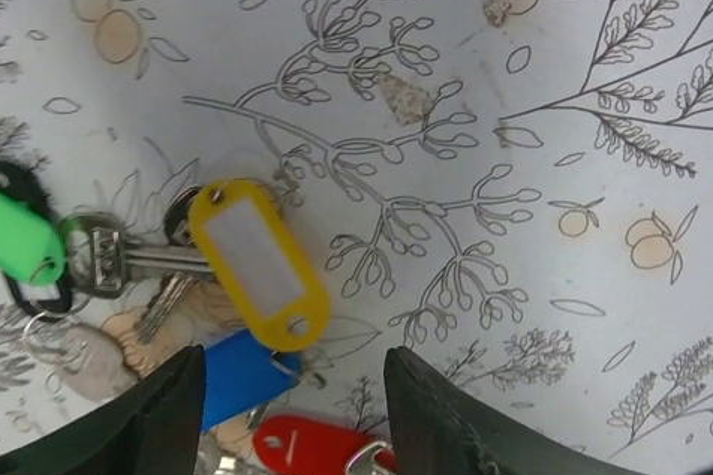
the yellow-tagged key at [274, 288] / the red key at [304, 448] distance	2.2 inches
the yellow-tagged key at [274, 288] actual length	1.9 inches
the yellow-tagged key at [274, 288] grip opening	0.9 inches
